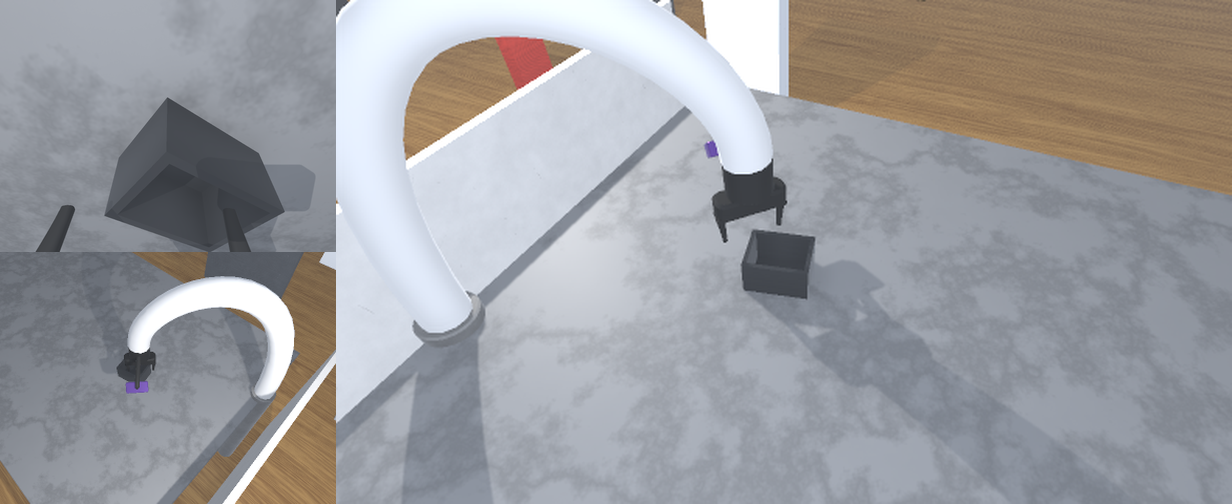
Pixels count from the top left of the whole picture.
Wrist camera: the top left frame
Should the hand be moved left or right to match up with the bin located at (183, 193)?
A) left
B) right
B) right

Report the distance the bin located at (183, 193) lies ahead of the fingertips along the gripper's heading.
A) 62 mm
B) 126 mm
A) 62 mm

